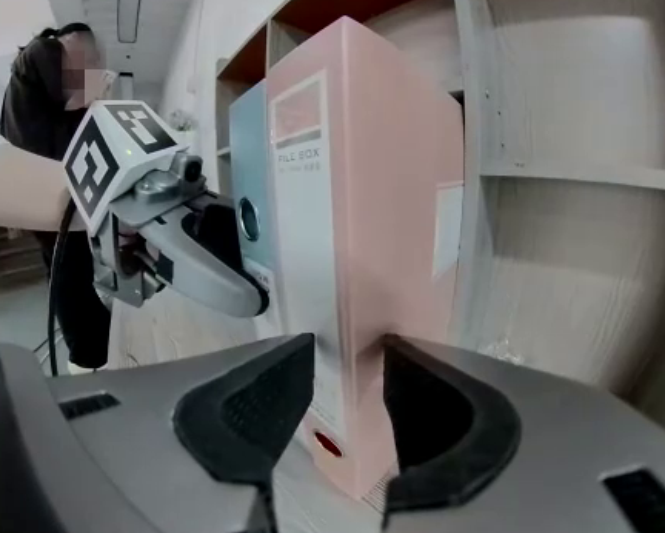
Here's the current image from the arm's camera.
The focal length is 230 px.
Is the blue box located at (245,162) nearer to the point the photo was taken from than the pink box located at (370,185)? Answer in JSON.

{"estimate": false}

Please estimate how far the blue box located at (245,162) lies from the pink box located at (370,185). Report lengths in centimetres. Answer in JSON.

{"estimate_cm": 8.5}

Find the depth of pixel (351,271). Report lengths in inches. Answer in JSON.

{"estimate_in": 3.9}

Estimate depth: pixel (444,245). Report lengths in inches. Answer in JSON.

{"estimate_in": 5.6}

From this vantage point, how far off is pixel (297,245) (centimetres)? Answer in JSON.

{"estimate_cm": 11.6}

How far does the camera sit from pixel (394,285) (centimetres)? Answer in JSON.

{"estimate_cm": 11.7}

